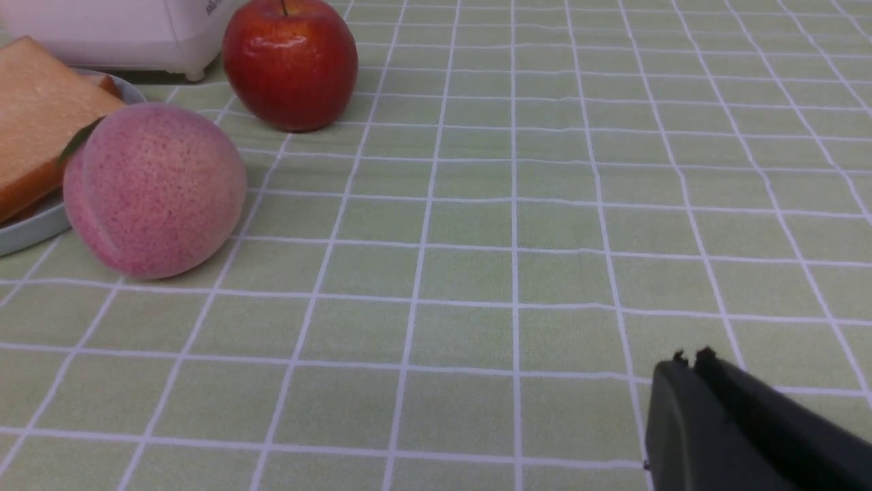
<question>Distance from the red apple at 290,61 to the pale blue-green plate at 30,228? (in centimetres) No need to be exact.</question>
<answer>It's about 16 centimetres.</answer>
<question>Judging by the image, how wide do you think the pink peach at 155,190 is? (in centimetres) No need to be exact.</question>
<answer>8 centimetres</answer>
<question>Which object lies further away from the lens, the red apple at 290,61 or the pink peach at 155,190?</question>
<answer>Probably the red apple.</answer>
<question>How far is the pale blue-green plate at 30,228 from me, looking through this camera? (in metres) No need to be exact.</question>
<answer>The depth is 0.31 metres.</answer>
